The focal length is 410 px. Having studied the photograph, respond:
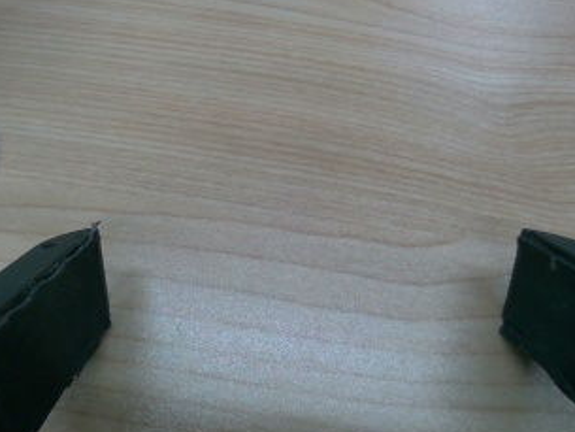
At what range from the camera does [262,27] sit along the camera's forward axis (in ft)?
0.45

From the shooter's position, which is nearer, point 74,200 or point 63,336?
point 63,336

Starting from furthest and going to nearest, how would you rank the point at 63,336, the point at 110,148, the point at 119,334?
the point at 110,148, the point at 119,334, the point at 63,336

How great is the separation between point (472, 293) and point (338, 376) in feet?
0.12

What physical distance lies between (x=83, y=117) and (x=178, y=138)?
0.03 metres

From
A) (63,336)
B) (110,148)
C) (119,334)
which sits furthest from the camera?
(110,148)

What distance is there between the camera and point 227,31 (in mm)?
137

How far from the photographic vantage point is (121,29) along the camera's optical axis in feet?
0.45

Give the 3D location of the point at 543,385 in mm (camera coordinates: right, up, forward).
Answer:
(55, -36, 90)

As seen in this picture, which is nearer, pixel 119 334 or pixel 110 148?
pixel 119 334

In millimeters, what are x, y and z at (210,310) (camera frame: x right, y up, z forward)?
(-18, -22, 94)

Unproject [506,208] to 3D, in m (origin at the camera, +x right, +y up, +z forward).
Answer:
(0.057, 0.002, 0.109)

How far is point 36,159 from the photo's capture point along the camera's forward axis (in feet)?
0.36

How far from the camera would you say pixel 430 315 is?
9.5 centimetres

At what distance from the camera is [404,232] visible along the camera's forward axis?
10.5cm

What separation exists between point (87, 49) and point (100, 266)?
3.44 inches

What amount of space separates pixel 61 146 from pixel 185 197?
4.1 centimetres

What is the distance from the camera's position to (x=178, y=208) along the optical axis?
10.6cm

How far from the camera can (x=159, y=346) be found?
9.0 cm

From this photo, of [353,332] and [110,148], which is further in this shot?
[110,148]

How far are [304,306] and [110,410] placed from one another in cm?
4.7

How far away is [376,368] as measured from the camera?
0.09 metres

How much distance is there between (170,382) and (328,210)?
0.06 meters
